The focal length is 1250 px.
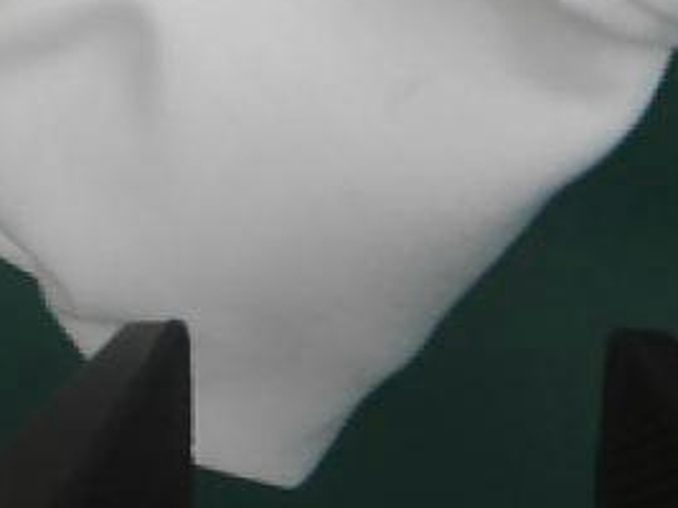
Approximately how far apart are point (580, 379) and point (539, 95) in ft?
0.135

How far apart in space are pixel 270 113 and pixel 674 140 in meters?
0.055

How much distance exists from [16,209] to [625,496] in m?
0.111

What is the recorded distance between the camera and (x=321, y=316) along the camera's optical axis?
183mm

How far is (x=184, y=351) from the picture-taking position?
0.118m

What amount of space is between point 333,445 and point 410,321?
1.05 inches

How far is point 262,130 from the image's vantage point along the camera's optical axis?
17.4cm

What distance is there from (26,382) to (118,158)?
0.190 ft

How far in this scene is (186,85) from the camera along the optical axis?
175 millimetres

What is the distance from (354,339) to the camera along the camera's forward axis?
0.602ft

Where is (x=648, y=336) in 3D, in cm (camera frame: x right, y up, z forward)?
(2.9, -0.8, 11.7)

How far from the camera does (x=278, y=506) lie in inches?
7.89

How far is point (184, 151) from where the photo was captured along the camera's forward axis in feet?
0.586

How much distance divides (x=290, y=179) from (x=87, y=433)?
0.081 meters

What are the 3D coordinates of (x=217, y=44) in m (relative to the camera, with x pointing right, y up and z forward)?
(-0.017, 0.029, 0.173)

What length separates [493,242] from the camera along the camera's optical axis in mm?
171

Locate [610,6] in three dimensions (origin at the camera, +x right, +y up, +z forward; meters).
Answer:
(0.032, 0.029, 0.146)

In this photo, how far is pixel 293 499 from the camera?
19.9cm
